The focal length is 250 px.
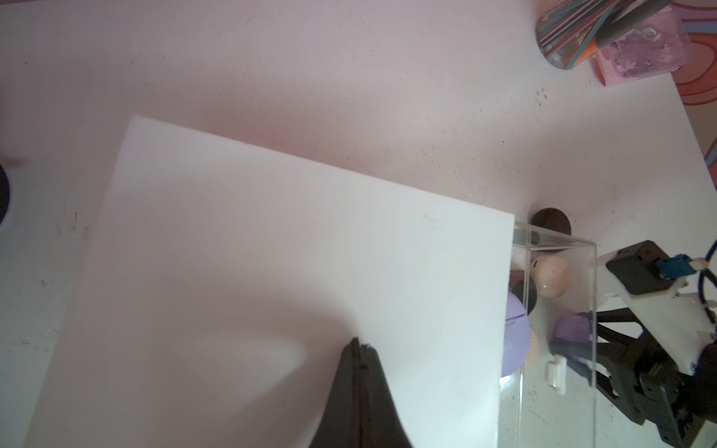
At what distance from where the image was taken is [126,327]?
84 mm

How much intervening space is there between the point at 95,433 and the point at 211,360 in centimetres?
3.9

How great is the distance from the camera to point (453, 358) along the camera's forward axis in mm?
106

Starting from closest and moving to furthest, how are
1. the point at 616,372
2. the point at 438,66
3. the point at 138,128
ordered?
the point at 138,128
the point at 616,372
the point at 438,66

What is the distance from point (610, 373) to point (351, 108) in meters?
0.378

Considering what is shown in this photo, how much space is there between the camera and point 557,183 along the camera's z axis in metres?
0.361

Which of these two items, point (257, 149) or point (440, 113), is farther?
point (440, 113)

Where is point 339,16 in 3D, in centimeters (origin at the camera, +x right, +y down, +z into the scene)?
(-2.5, -23.3, 30.5)

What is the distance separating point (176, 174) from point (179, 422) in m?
0.079

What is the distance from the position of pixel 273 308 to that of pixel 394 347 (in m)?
0.050

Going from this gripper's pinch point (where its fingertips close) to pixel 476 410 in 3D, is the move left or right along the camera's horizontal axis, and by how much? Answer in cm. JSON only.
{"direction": "right", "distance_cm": 4.9}

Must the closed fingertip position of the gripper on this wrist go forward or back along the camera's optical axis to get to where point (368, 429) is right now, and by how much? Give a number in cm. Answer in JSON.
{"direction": "back", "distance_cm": 3.4}

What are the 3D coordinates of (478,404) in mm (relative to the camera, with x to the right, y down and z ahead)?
(50, 73, 106)

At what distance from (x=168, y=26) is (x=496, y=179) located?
16.38 inches

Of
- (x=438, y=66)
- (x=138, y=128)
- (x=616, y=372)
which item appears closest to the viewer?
(x=138, y=128)

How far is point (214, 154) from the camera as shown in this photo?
0.307 ft

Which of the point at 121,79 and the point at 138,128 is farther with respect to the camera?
the point at 121,79

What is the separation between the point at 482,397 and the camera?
0.107 m

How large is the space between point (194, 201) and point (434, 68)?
0.338 m

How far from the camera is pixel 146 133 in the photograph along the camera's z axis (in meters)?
0.091

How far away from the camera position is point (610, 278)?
9.20 inches

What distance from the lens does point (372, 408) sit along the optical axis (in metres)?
0.066

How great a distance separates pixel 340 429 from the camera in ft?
0.199

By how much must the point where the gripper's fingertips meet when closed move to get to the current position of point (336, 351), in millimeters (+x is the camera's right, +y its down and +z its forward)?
(-9, -3, 1)

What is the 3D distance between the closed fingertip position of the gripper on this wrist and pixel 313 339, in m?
0.020

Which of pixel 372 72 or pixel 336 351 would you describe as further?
pixel 372 72

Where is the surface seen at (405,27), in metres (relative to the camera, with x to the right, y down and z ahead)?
(0.059, -0.236, 0.325)
